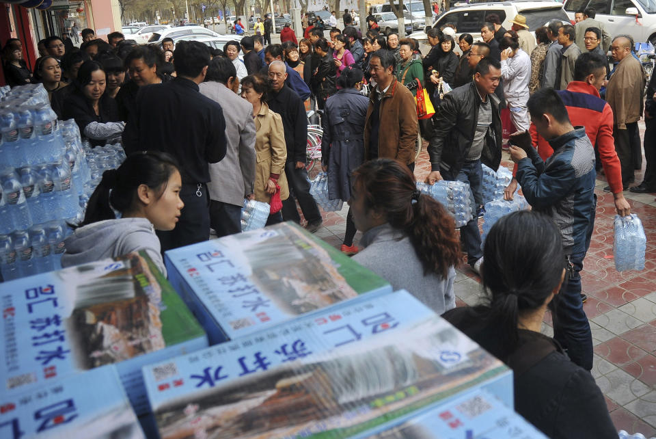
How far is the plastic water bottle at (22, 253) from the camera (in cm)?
357.8
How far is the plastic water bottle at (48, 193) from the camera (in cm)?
368.6
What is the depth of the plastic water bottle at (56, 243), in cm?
369.3
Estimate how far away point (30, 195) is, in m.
3.576
